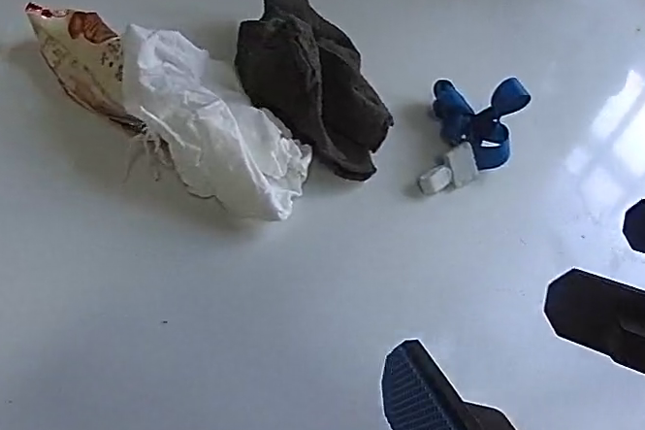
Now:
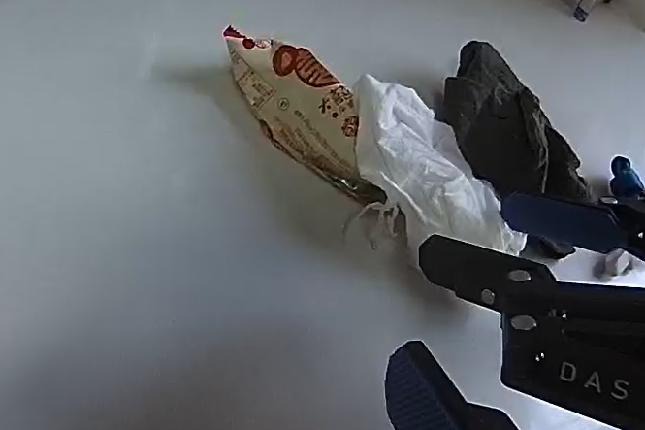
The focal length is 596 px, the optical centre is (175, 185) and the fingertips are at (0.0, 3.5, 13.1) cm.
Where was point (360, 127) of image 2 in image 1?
[125, 70]
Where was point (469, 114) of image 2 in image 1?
[251, 50]
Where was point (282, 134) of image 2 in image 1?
[75, 89]
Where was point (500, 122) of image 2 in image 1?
[272, 52]
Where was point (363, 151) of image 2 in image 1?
[128, 91]
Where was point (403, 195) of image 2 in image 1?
[160, 124]
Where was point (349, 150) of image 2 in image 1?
[119, 92]
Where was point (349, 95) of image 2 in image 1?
[120, 45]
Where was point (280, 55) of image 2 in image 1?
[74, 21]
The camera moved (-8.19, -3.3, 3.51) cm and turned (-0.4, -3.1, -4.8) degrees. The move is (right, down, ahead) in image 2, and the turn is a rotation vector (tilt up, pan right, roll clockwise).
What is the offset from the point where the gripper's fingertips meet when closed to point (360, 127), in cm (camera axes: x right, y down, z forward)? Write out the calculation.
Match in image 1: (125, 70)
Lens distortion: small
With the camera's turn undone = (125, 70) rotated by (0.4, 3.1, 4.8) degrees = (167, 64)
Shift in x = 167 - 360 = -193 px
Pixels from centre = 167 - 175 = -8 px
Depth = (focal length · move right - pixels from centre · move ahead) / shift = (596 · (-8.19) - (-8) · 3.51) / (-193) = (-4881.24 - (-28.08)) / (-193) = -4853.16 / (-193) = 25.1 cm
Right of the camera ≈ 8.1 cm
Down from the camera ≈ -2.5 cm
Offset = (right, down, depth) - fingertips = (8.1, -2.5, 25.1) - (0.0, 3.5, 13.1) = (8.1, -6.0, 12.0) cm
Between the fingers? no
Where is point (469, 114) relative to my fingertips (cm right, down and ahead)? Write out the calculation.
Match in image 1: (251, 50)
Lens distortion: too large to triangulate
Depth by eye ≈ 26.5 cm
Right of the camera ≈ 14.4 cm
Down from the camera ≈ -3.5 cm
Offset = (right, down, depth) - fingertips = (14.4, -3.5, 26.5) - (0.0, 3.5, 13.1) = (14.4, -7.0, 13.4) cm
Between the fingers? no
